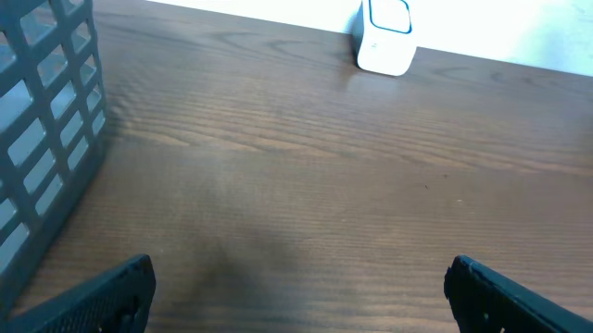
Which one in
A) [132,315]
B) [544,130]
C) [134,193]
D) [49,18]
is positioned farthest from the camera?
[544,130]

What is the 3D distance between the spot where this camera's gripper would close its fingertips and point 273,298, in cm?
14.0

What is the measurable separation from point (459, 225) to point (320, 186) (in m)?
0.149

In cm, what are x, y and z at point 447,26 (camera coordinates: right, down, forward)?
(30.1, -28.5, 60.2)

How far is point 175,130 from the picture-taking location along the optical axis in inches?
12.26

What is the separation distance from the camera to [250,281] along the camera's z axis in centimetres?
22.4

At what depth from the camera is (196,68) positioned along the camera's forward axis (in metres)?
0.395

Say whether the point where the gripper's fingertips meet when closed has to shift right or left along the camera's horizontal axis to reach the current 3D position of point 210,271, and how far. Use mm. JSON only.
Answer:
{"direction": "left", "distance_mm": 64}

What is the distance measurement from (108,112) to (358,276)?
0.956ft

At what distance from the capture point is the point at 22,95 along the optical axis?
6.27 inches

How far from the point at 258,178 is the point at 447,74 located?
452mm

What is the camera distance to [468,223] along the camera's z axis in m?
0.313

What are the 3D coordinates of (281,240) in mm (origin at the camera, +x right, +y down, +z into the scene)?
(-14, 61, 253)

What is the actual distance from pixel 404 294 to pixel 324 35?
467 mm

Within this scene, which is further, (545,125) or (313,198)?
(545,125)

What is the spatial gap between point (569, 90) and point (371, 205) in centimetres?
64.2

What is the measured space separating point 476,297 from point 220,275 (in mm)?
183

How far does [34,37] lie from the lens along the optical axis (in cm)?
15.9

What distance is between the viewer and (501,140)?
0.440 meters

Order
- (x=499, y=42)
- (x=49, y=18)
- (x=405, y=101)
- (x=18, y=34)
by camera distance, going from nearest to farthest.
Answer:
(x=18, y=34) < (x=49, y=18) < (x=405, y=101) < (x=499, y=42)

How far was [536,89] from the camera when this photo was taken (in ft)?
1.970

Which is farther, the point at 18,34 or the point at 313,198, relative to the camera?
the point at 313,198

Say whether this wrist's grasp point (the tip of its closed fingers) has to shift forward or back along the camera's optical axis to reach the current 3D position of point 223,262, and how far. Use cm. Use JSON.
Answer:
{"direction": "forward", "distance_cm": 13.5}

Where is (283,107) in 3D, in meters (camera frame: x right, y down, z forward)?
(-0.018, -0.075, 0.377)

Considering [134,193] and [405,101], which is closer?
[134,193]

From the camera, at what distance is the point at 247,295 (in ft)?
0.714

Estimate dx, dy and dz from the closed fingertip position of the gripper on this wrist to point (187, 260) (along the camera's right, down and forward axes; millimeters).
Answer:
(-82, 36, 129)
